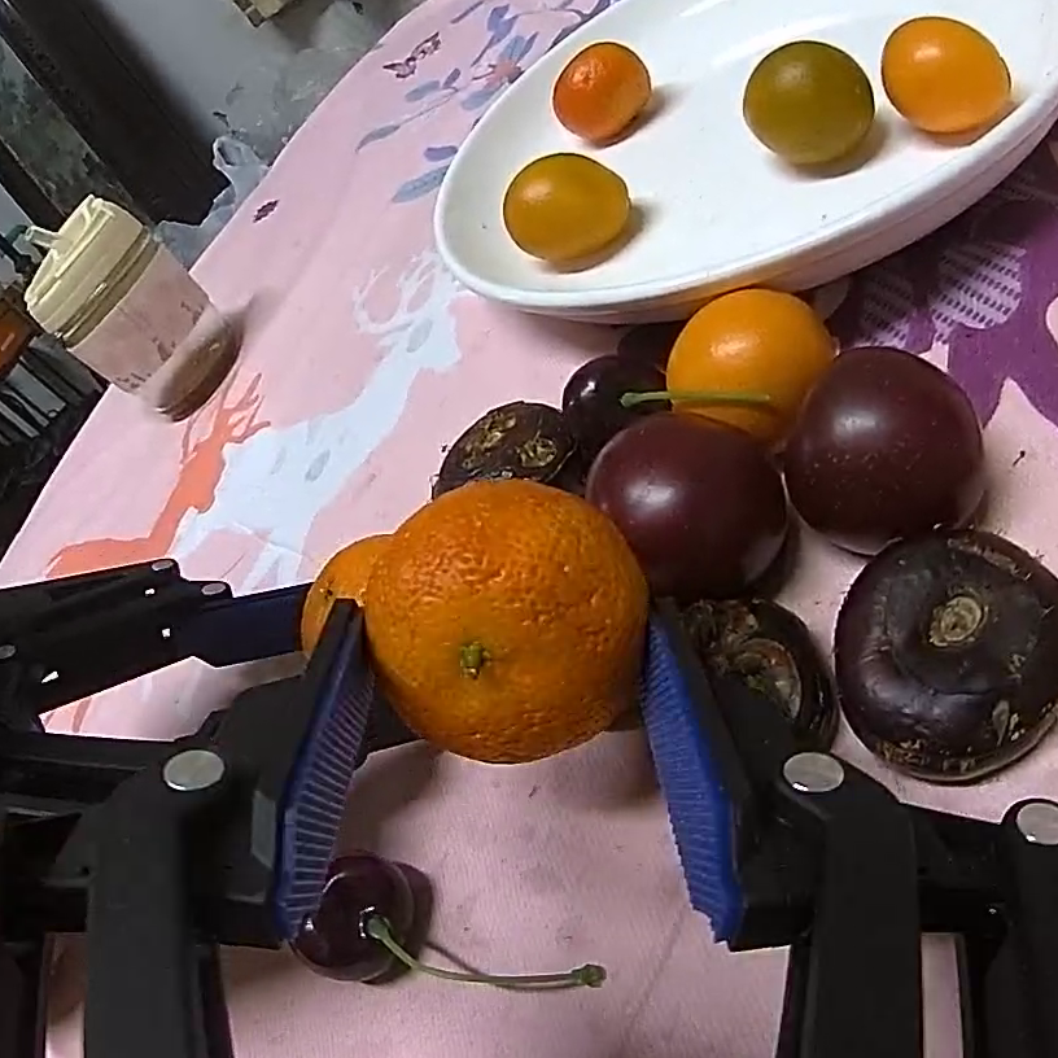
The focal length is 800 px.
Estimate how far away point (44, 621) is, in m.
0.184
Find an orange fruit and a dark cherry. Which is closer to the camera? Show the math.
Orange fruit: pixel (505, 603), depth ≈ 10.8 cm
Dark cherry: pixel (368, 884), depth ≈ 14.0 cm
Compare the depths: 10.8 < 14.0
Answer: orange fruit
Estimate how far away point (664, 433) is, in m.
0.151
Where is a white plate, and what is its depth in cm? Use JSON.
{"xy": [729, 211], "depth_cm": 23.9}
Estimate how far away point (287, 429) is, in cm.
33.6
